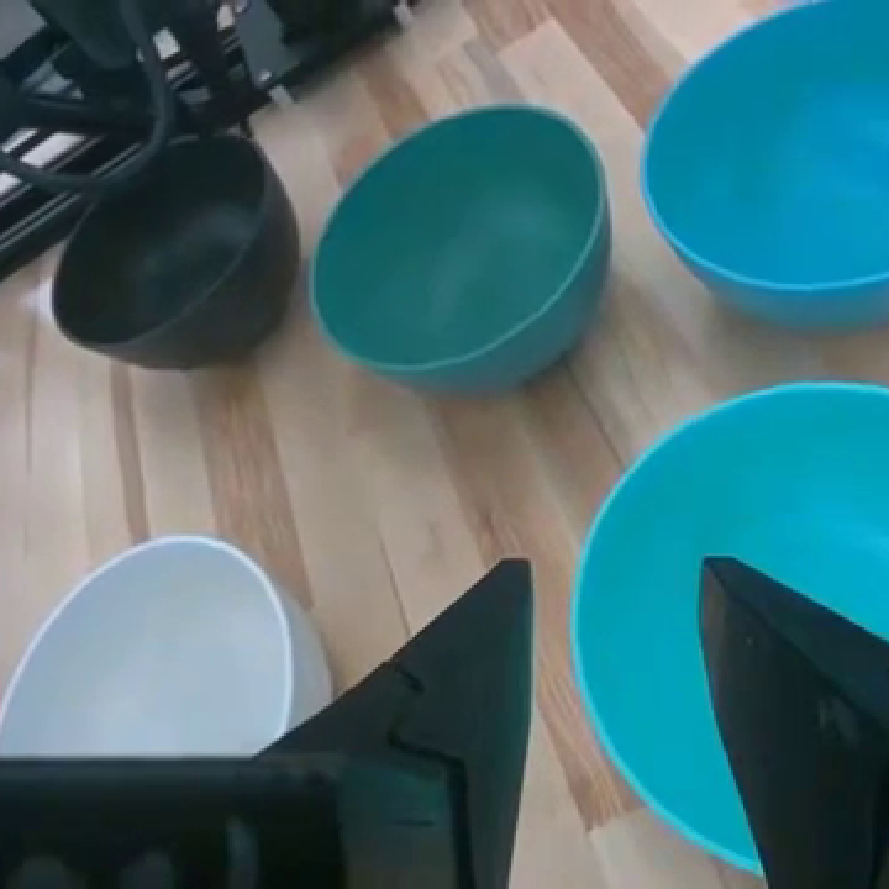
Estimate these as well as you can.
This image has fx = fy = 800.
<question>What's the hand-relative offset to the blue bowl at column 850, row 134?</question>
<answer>133 mm to the right, 62 mm up, 299 mm forward</answer>
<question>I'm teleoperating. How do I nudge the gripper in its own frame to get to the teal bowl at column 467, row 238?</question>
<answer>49 mm to the left, 10 mm up, 349 mm forward</answer>
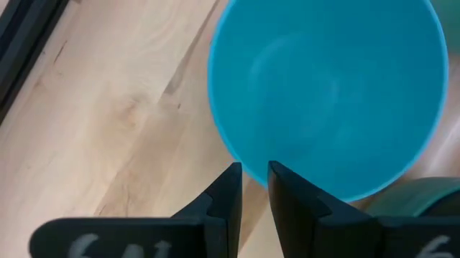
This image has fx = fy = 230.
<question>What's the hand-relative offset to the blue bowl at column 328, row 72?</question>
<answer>72 mm to the right, 35 mm up, 109 mm forward</answer>
